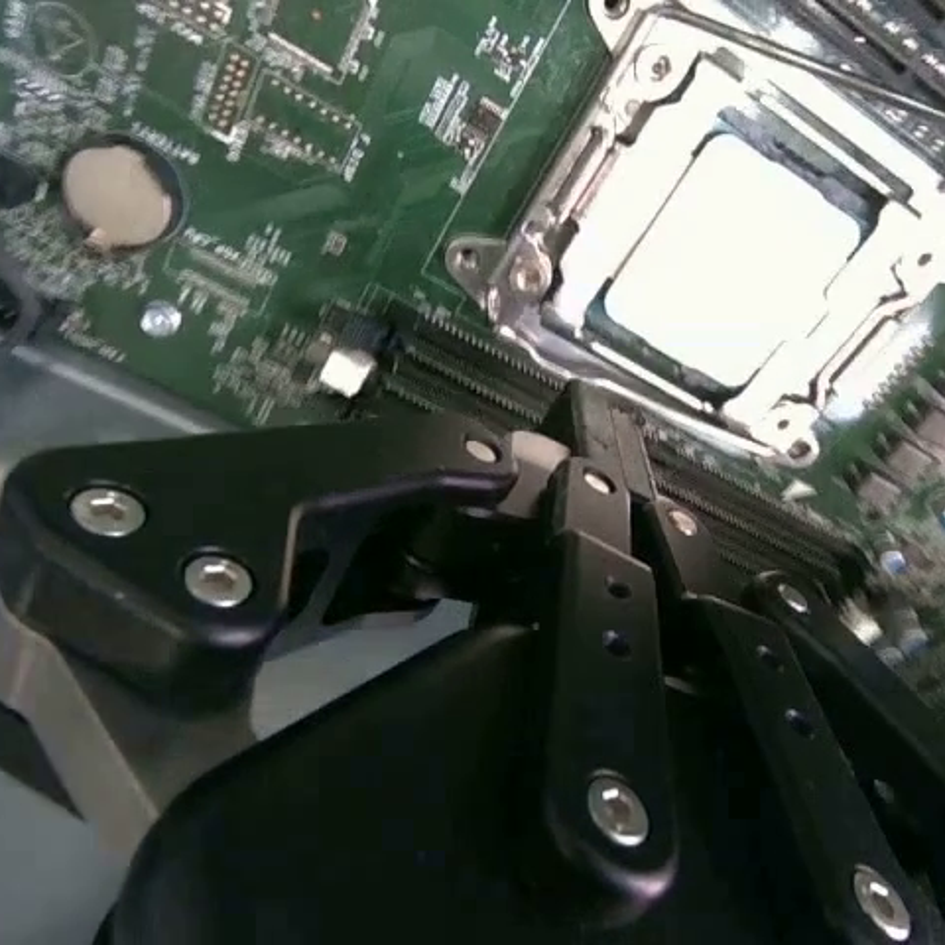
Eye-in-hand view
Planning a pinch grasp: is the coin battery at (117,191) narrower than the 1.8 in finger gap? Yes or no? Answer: yes
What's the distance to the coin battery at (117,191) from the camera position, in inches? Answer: 6.0 in
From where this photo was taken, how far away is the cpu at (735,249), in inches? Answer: 6.3 in
